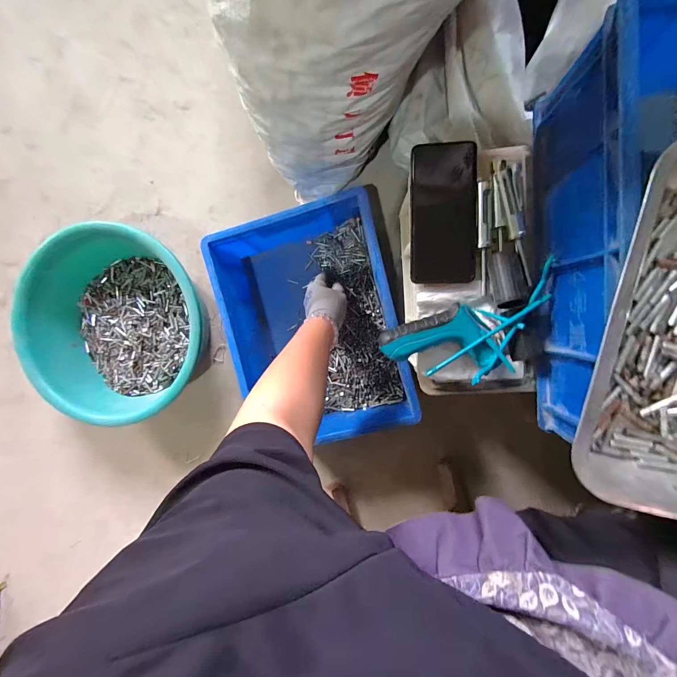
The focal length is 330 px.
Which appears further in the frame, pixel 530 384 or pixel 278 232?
pixel 278 232

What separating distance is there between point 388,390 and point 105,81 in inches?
36.92

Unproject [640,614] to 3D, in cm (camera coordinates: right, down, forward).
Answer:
(22.3, 20.4, 24.2)

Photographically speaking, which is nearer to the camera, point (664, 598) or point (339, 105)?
point (664, 598)

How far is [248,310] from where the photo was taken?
0.679m

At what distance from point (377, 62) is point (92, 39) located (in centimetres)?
79.4

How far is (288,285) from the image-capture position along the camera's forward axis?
71.3 centimetres

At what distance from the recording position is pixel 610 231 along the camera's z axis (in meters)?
0.271

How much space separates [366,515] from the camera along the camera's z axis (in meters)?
0.718

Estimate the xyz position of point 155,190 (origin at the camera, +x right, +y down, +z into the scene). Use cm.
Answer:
(-40.9, -33.1, 73.4)

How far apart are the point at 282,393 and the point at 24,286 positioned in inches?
23.25

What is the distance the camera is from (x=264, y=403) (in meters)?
0.340

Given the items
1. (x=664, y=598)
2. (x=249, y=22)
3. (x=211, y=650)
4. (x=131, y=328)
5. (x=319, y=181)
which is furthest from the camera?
(x=131, y=328)

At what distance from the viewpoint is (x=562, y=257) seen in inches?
13.79

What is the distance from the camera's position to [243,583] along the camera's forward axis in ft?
0.448

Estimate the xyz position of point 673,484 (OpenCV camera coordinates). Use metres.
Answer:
(0.251, 0.110, 0.246)

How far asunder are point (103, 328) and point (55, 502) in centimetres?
45.8

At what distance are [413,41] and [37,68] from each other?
903 mm

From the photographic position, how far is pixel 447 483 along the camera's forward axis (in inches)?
26.17

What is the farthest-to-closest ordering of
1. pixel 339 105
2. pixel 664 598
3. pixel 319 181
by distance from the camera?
pixel 319 181 > pixel 339 105 > pixel 664 598

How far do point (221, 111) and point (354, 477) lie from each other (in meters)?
0.854

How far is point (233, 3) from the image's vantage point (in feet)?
1.012

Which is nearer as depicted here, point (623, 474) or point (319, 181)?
point (623, 474)
